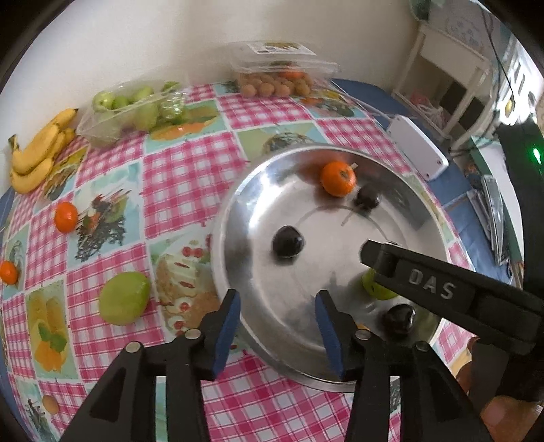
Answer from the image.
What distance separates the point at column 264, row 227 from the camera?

About 19.2cm.

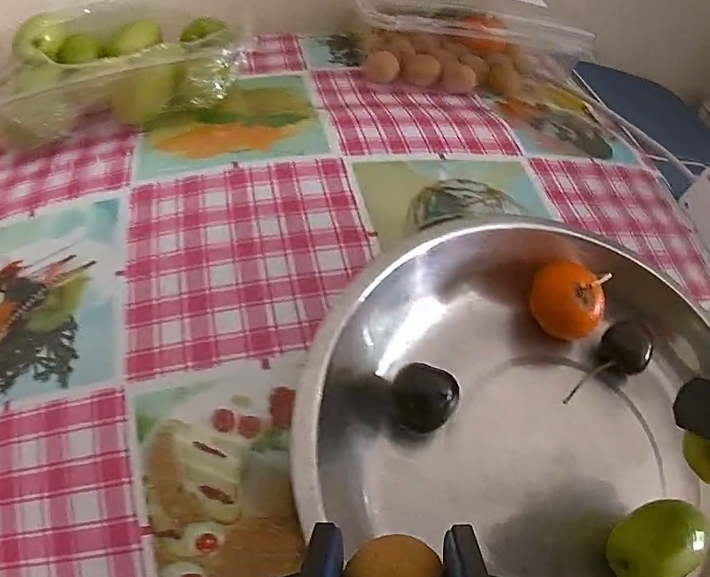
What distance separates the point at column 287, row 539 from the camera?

About 16.4cm.

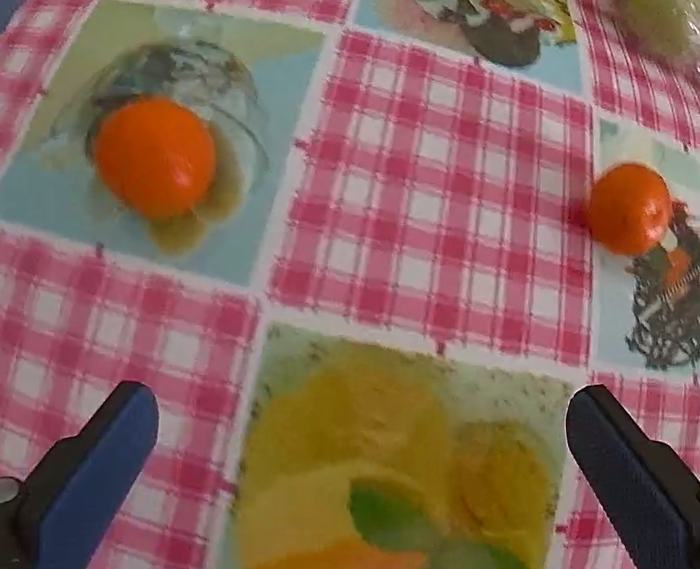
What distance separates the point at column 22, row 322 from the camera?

About 14.8cm.

